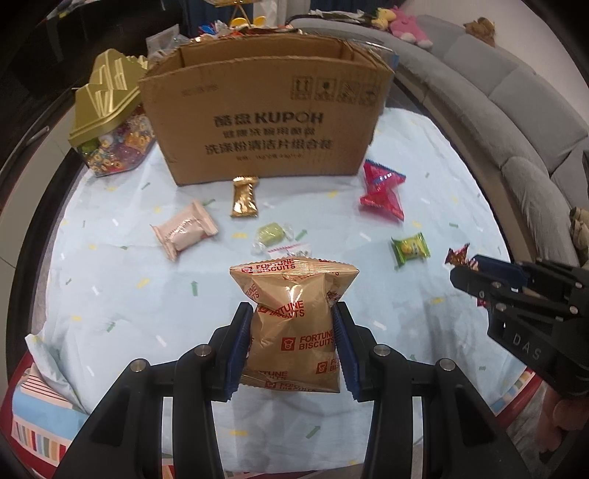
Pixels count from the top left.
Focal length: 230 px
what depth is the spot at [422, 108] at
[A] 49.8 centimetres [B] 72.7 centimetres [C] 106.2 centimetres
C
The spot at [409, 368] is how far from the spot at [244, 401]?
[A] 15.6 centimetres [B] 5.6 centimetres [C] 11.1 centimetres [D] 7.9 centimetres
A
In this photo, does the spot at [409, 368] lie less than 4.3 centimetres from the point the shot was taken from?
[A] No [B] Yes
A
